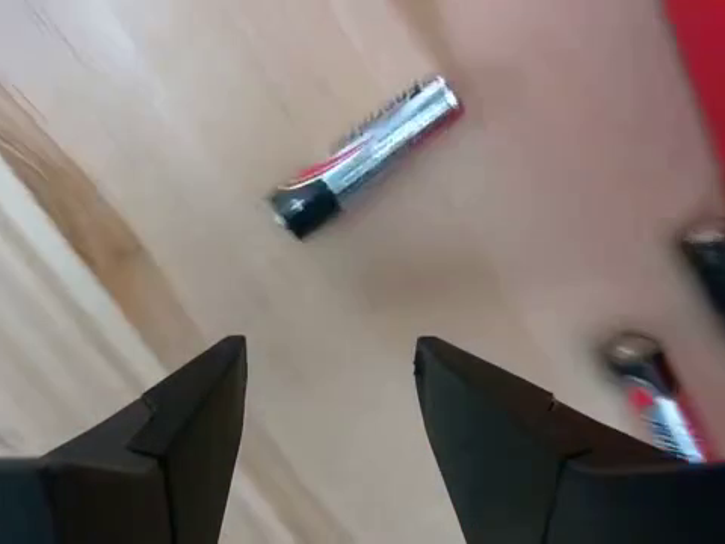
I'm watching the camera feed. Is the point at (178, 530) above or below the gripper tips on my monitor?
below
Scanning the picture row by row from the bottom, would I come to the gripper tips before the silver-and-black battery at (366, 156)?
yes
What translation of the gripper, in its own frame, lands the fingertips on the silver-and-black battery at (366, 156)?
right by 1.1 cm, then up by 4.0 cm, then forward by 4.7 cm
